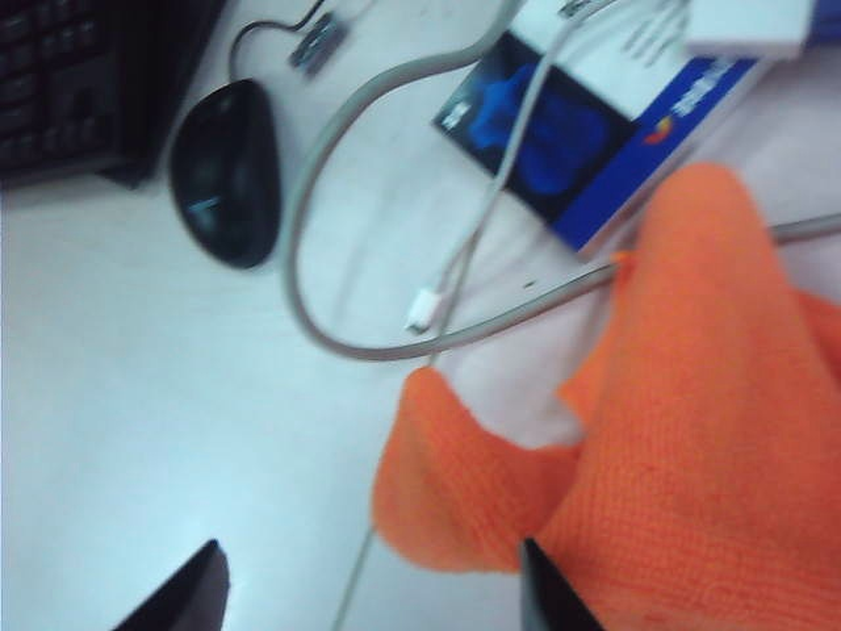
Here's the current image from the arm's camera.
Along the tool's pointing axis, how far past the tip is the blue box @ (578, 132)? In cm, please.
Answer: 19.2
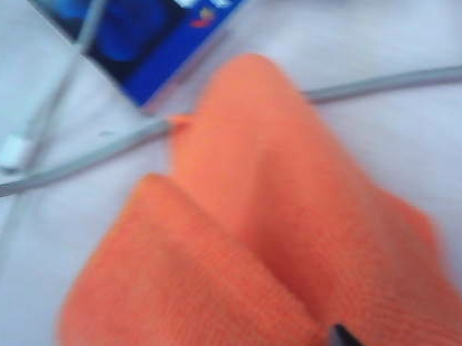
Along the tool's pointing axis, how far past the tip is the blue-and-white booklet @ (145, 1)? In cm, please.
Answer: 19.9
